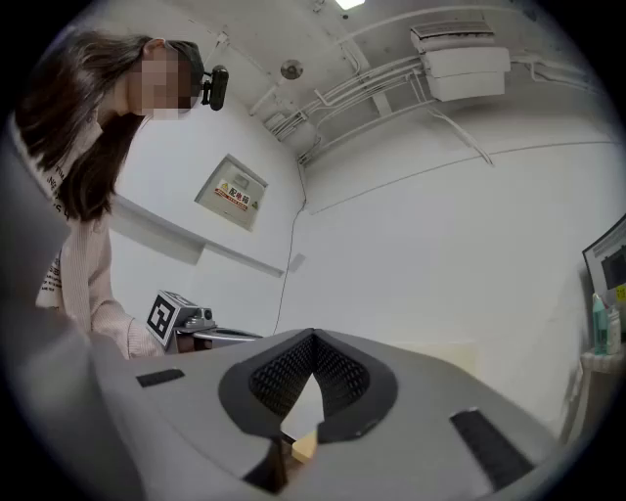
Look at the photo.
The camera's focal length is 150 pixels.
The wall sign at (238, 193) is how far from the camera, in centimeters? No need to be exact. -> Approximately 100 centimeters.
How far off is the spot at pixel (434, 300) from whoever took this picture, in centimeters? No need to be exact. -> Approximately 61 centimeters.
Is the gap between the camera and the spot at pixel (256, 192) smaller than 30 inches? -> No.
